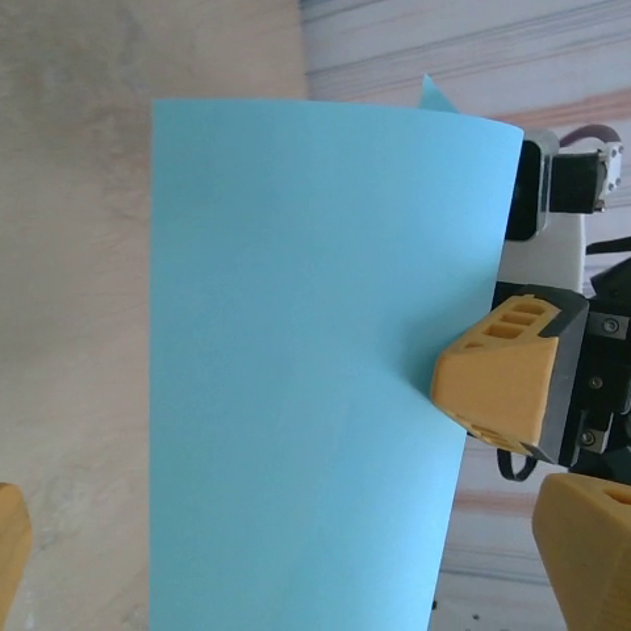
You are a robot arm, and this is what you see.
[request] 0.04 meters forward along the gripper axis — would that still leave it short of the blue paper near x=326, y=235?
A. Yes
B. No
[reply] A
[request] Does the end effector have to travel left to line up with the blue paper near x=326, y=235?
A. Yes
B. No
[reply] B
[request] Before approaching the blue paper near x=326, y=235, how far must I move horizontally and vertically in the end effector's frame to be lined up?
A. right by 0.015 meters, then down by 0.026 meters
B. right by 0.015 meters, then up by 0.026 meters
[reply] B
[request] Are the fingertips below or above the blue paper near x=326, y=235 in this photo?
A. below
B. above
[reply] A
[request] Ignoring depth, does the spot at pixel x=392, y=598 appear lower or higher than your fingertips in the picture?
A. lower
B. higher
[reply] A
